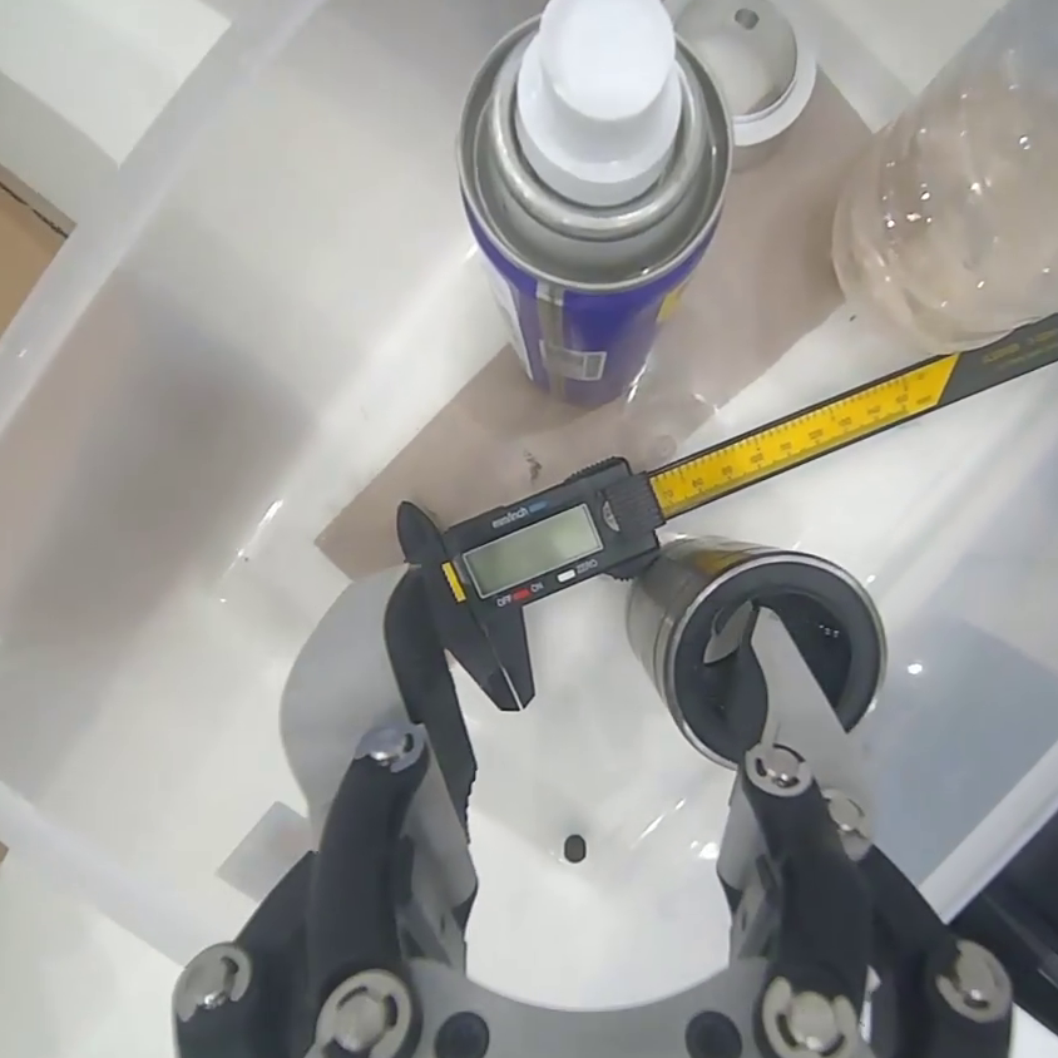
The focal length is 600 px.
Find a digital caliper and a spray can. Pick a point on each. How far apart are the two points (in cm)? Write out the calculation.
Digital caliper: at (552, 543), depth ≈ 18.0 cm
Spray can: at (601, 241), depth ≈ 9.0 cm
Gap in the image plane ≈ 3.8 cm
Depth gap = 18.0 − 9.0 = 9.0 cm
Straight-line distance = √(gap in the image plane² + depth gap²) = √(3.8² + 9.0²) = 9.8 cm
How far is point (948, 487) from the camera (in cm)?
20.0
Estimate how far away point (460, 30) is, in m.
0.113
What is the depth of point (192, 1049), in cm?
6.5
